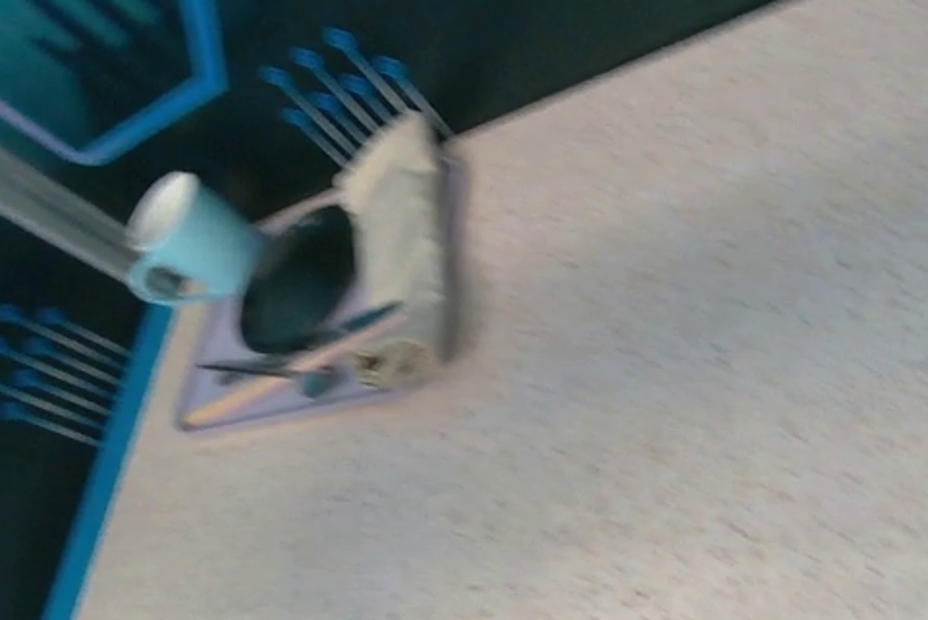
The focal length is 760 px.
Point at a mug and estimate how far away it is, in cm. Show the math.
Position in the image: (188, 232)
Edges: (136, 210), (234, 294)
Span in pixels = √((234 − 136)² + (294 − 210)²) = 129 px
Actual span ≈ 11.5 cm
Distance = focal length × actual span / span in pixels = 760 × 11.5 / 129 = 67.8 cm
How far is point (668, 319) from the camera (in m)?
0.451
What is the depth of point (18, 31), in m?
0.610
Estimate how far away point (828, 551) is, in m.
0.347
